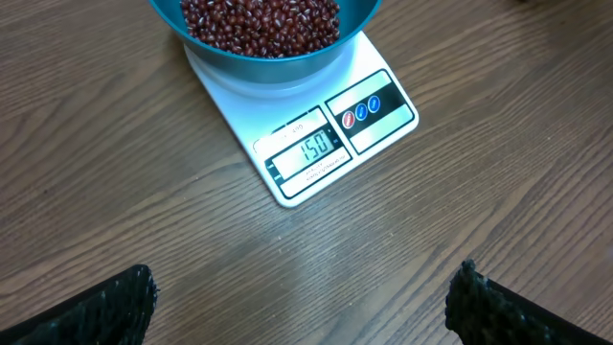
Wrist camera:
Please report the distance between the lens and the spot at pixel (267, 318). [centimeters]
about 24.8 centimeters
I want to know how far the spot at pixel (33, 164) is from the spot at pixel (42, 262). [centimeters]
about 8.1 centimeters
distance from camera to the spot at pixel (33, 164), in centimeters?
about 25.5 centimeters
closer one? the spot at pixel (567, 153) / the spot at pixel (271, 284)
the spot at pixel (271, 284)
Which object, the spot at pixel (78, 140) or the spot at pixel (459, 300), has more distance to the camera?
the spot at pixel (78, 140)
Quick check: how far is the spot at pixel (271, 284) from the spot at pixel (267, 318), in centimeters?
about 2.6 centimeters
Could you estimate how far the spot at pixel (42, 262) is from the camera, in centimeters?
about 24.0 centimeters
